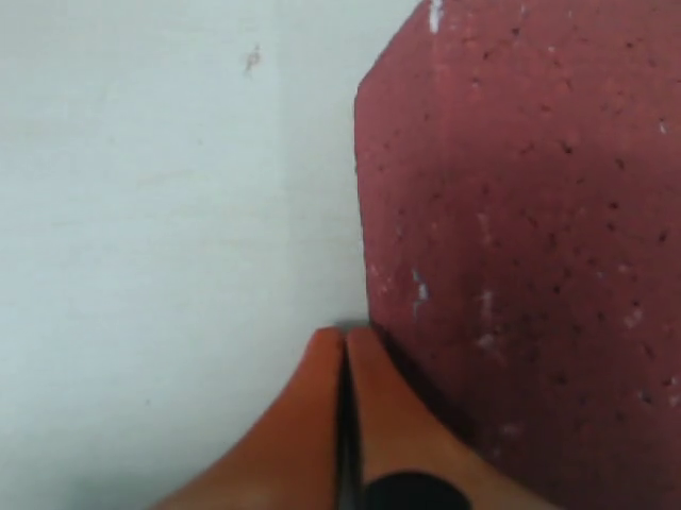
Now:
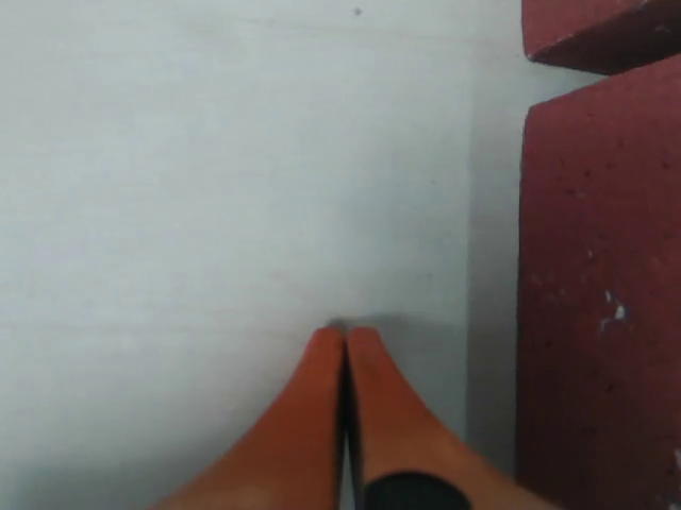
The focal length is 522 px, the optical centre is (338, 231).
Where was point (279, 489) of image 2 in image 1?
on the gripper
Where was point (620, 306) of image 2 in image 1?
moved
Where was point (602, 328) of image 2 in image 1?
moved
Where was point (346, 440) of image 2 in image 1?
on the gripper
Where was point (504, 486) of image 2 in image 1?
on the gripper
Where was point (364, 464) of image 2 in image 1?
on the gripper
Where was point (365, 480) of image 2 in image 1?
on the gripper
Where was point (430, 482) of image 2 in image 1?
on the gripper
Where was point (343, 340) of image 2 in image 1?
on the gripper
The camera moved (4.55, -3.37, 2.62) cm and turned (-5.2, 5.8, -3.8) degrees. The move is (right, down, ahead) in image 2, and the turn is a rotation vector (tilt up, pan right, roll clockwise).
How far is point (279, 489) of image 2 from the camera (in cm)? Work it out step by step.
Same point in image 1: it moves with the camera, so can't triangulate
Depth by eye ≈ 6.1 cm
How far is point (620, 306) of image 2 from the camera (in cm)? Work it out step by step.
Same point in image 1: it moved, so can't triangulate
Depth by eye ≈ 11.7 cm
